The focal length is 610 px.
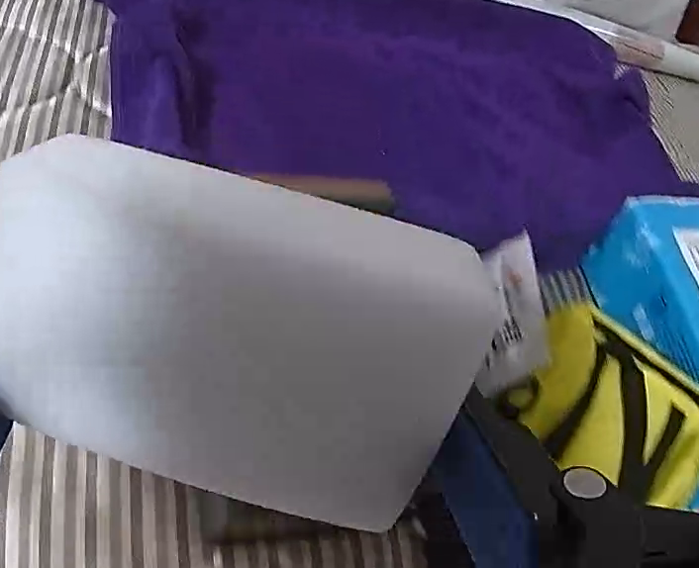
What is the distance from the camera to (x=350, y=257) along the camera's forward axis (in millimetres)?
92

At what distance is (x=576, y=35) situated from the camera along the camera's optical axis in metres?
0.437

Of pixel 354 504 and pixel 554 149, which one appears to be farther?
pixel 554 149

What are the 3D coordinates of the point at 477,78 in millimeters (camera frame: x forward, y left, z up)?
(403, -94, 138)

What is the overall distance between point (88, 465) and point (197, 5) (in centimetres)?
26.3

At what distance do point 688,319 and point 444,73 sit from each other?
0.229 metres

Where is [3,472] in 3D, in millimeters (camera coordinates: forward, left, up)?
(184, 118, -72)

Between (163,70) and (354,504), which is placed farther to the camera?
(163,70)

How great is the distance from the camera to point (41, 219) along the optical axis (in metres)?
0.082

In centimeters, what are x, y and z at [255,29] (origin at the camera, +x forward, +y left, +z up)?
(35.2, 5.5, 15.8)

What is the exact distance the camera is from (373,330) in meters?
0.094

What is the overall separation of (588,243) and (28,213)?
0.296 meters

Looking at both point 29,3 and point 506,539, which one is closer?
point 506,539

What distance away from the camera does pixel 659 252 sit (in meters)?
0.278

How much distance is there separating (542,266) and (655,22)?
0.369 meters

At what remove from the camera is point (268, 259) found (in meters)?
0.090

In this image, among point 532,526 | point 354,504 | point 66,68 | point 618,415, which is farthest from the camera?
point 66,68

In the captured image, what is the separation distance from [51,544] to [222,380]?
13.8cm

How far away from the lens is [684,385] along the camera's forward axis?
0.237 meters

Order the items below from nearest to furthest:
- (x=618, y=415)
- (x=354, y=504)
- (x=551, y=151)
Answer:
(x=354, y=504)
(x=618, y=415)
(x=551, y=151)

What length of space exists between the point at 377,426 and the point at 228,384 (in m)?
0.025

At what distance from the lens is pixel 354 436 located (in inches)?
3.83

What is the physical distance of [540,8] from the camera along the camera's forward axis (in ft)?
1.449
